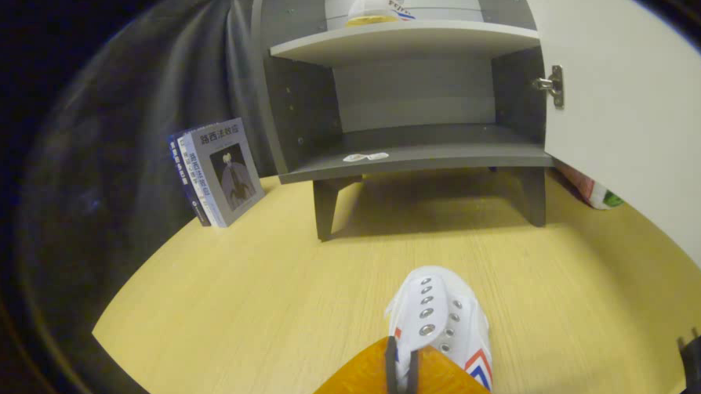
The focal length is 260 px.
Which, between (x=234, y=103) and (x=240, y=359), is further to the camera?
(x=234, y=103)

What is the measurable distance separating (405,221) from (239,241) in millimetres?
310

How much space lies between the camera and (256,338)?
0.242 metres

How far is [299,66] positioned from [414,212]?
0.340 metres

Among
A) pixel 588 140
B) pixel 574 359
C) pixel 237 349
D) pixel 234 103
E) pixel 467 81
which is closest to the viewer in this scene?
pixel 574 359

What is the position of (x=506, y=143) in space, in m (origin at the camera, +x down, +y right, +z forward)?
(-0.097, 0.211, 0.310)

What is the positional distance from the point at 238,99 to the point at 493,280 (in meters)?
1.015

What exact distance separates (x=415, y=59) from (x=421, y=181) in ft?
1.014

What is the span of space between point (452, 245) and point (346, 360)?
0.210 m

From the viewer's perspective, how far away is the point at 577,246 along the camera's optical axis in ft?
0.785

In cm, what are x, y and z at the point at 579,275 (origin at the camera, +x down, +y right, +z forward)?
(9.5, 26.5, 19.9)

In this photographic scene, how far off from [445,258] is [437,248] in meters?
0.023

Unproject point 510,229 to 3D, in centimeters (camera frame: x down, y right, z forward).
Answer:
(4.6, 22.4, 30.9)

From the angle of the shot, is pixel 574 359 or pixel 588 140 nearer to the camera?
pixel 574 359

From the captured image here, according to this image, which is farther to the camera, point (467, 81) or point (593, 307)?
point (467, 81)

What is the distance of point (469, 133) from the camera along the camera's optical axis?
1.277 ft

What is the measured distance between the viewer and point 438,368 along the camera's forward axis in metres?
0.089

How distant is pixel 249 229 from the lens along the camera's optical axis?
490mm

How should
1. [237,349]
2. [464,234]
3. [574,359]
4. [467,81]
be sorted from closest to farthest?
[574,359] < [237,349] < [464,234] < [467,81]

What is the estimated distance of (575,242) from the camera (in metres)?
0.247

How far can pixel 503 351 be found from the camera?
0.158m

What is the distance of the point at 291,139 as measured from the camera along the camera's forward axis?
0.345 m

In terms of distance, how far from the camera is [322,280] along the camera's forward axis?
1.008 ft
